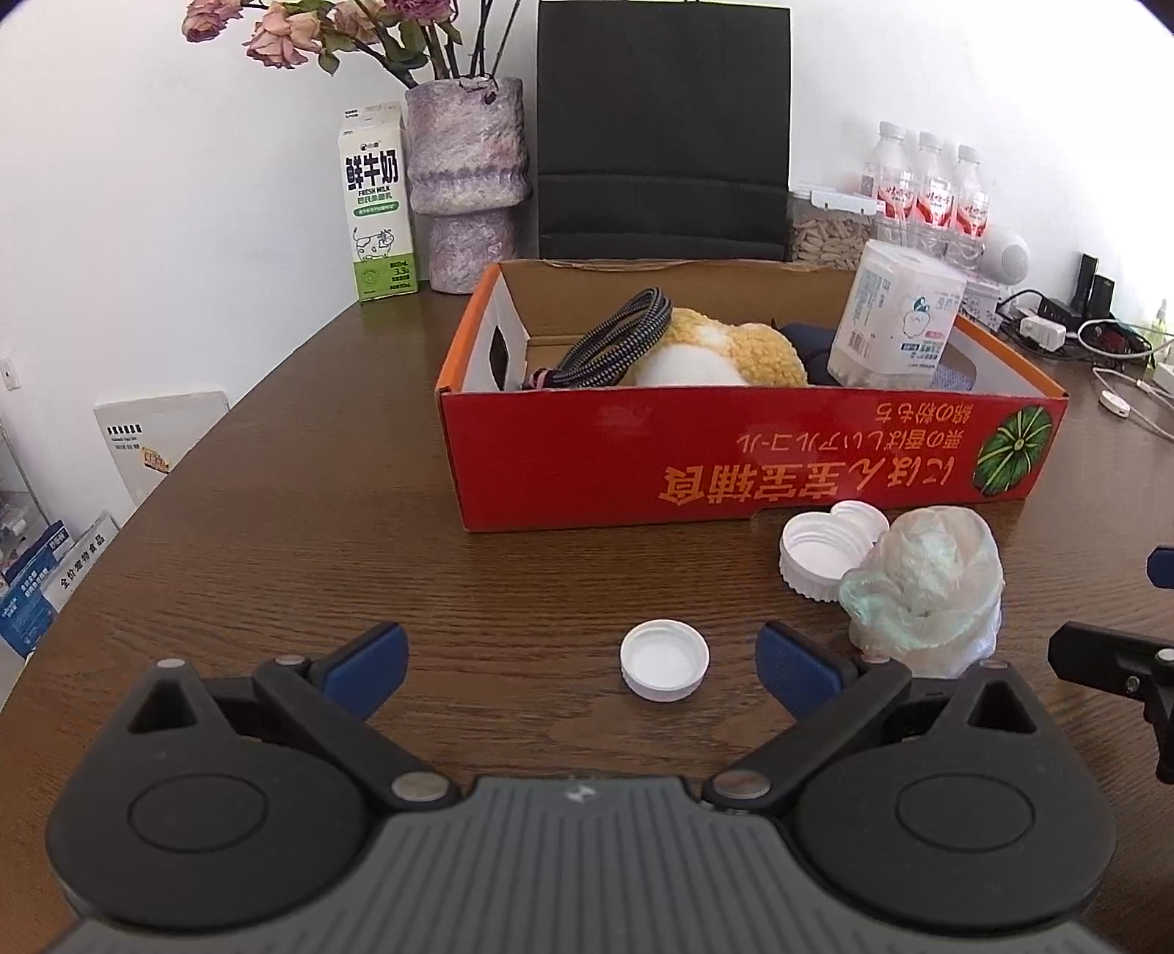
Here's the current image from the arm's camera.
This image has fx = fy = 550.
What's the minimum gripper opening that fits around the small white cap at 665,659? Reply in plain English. The small white cap at 665,659 is roughly 3.0 centimeters across.
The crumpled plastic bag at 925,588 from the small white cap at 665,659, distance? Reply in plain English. The distance separating the crumpled plastic bag at 925,588 and the small white cap at 665,659 is roughly 9.0 centimeters.
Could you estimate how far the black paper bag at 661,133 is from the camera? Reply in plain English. The distance between the lens and the black paper bag at 661,133 is 45.2 centimeters.
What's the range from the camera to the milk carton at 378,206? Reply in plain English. From the viewpoint of this photo, the milk carton at 378,206 is 51.8 centimeters away.
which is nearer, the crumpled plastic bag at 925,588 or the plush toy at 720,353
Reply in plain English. Of the two, the crumpled plastic bag at 925,588 and the plush toy at 720,353, the one nearest the camera is the crumpled plastic bag.
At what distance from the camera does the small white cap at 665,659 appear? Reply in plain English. From the look of it, the small white cap at 665,659 is 17.8 centimeters from the camera.
